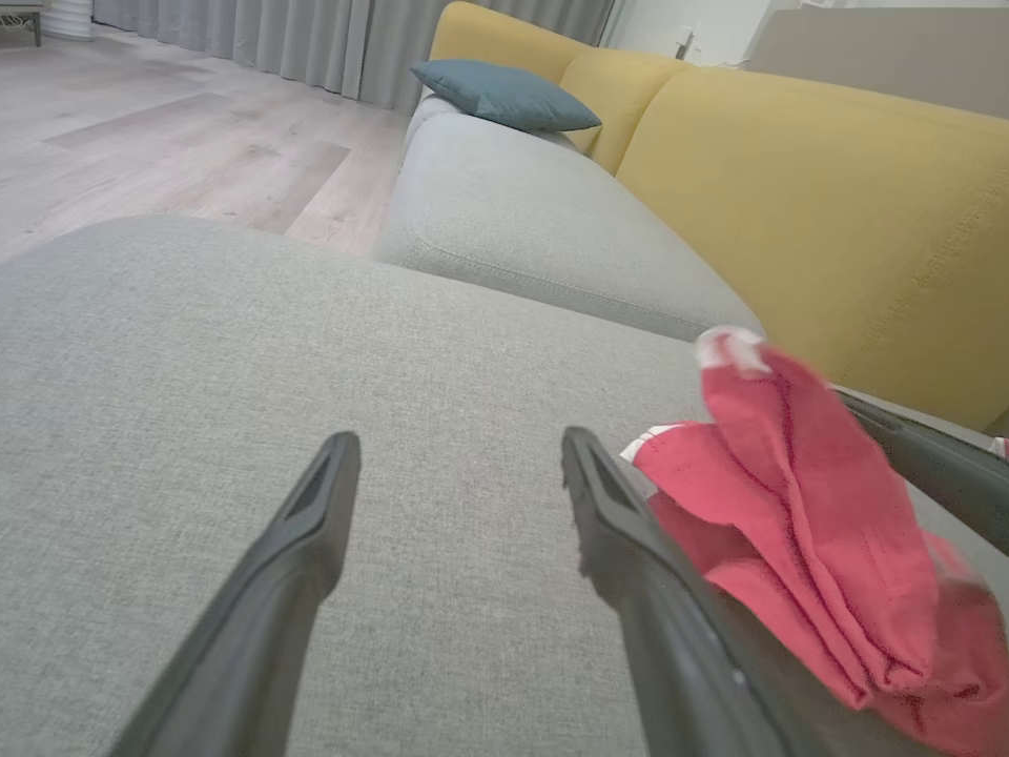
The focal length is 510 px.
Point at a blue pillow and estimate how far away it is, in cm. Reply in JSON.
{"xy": [503, 94], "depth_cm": 154.7}
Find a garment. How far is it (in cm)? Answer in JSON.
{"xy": [794, 525], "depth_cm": 19.2}
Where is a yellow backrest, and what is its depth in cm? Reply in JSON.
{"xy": [835, 210], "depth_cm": 71.7}
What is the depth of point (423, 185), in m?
0.800
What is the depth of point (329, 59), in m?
3.225
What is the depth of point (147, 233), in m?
0.381
